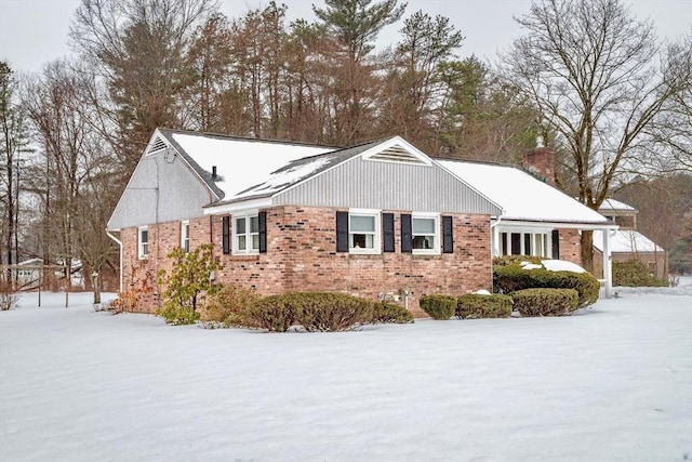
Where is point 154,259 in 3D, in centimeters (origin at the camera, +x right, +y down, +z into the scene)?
(-649, 95, 2544)

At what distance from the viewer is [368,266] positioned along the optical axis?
20219mm

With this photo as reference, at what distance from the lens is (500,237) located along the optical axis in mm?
27375

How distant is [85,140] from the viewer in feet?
133

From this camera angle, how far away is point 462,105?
43.7 meters

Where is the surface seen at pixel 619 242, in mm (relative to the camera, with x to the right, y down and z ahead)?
(19144, 834, 52719)

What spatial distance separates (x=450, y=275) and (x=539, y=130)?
903 inches

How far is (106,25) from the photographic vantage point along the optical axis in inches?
1428

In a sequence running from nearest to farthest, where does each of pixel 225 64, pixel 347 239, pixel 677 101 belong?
pixel 347 239 < pixel 677 101 < pixel 225 64

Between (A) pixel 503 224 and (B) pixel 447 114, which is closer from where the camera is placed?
(A) pixel 503 224

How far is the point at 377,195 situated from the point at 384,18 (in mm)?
24687

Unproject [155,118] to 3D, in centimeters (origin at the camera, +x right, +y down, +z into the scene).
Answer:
(-916, -540, 3609)

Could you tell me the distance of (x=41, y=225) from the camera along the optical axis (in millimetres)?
46406

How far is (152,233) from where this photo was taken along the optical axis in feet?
84.3

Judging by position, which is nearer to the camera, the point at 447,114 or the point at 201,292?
the point at 201,292

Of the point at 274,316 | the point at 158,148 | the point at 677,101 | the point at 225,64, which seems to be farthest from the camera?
the point at 225,64

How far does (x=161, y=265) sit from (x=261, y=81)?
18404 mm

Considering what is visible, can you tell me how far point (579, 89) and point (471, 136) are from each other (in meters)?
9.02

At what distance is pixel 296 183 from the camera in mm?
18844

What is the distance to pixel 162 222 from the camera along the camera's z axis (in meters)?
25.0

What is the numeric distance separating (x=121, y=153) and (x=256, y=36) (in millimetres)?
9597

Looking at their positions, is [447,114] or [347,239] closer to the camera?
[347,239]

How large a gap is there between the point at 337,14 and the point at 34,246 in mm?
28907
